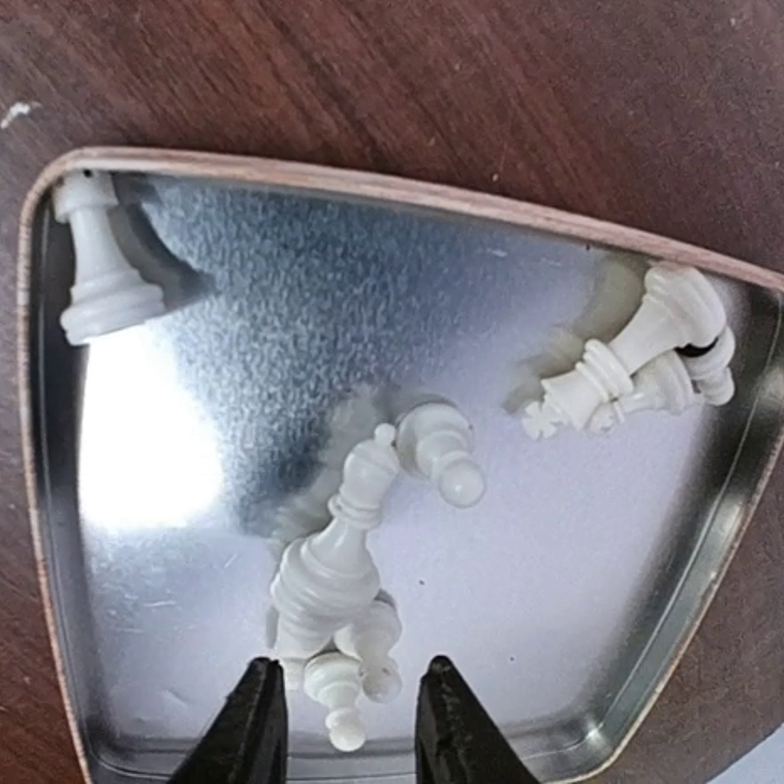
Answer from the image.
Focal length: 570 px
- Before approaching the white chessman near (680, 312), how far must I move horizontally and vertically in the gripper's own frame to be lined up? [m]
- right: 0.065 m, then up: 0.058 m
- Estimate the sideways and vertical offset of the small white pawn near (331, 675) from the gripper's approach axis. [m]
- left: 0.004 m, then down: 0.030 m
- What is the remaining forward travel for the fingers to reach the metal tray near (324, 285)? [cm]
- roughly 3.7 cm
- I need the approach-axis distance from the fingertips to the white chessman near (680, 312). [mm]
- roughly 34 mm
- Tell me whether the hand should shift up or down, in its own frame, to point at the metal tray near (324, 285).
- up
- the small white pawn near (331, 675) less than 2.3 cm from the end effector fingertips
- no
